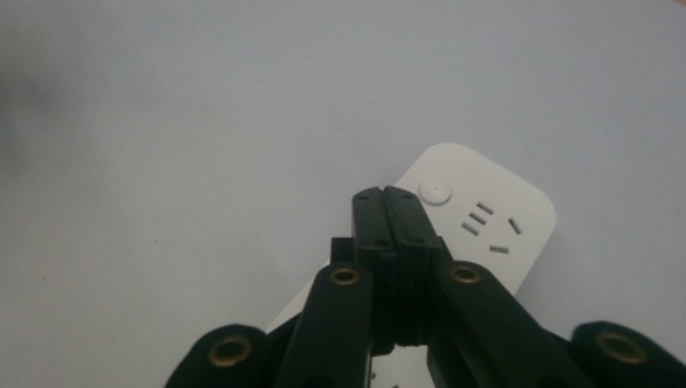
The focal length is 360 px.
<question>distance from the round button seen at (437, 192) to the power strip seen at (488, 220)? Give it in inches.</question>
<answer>approximately 1.0 in</answer>
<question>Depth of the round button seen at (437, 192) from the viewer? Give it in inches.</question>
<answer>approximately 6.4 in</answer>
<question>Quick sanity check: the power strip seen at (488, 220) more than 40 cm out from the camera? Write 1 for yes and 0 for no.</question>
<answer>0</answer>
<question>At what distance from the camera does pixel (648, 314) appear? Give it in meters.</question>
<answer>approximately 0.165 m</answer>
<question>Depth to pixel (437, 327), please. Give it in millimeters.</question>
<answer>approximately 70 mm</answer>
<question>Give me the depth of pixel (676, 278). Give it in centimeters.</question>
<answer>approximately 17.3 cm</answer>
